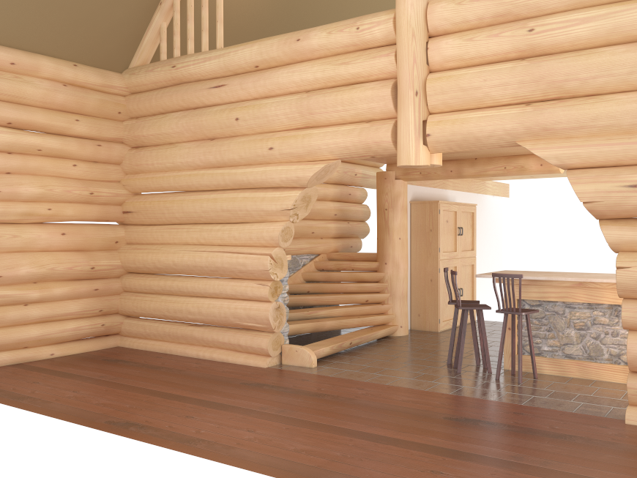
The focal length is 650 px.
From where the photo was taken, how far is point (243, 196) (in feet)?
30.0

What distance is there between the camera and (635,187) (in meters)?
6.09

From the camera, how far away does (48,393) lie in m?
7.43

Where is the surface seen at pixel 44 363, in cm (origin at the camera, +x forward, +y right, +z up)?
(914, -384, -174)

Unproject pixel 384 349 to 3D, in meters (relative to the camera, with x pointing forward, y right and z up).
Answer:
(10.09, 1.02, -1.72)

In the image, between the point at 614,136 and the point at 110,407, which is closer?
the point at 614,136

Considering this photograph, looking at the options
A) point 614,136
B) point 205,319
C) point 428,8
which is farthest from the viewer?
point 205,319

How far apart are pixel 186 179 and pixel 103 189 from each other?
147 cm

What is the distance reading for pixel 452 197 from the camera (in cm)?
1375

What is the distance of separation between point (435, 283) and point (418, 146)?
4932 mm

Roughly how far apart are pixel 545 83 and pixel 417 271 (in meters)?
5.88

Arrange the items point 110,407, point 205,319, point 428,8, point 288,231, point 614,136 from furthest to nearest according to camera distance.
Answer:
point 205,319 > point 288,231 > point 428,8 > point 110,407 > point 614,136

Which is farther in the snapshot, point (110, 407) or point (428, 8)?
point (428, 8)

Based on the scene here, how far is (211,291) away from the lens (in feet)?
30.8

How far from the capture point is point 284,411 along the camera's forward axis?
21.8ft

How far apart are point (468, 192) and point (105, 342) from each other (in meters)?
8.34

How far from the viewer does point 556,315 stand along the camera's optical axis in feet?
27.1

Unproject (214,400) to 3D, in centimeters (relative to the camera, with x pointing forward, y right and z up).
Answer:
(706, -113, -176)

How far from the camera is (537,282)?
8.29 m

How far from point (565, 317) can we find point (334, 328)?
3565 mm

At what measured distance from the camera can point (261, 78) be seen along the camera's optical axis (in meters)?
8.86

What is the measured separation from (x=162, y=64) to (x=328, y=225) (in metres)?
4.08

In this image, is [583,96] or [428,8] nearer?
[583,96]
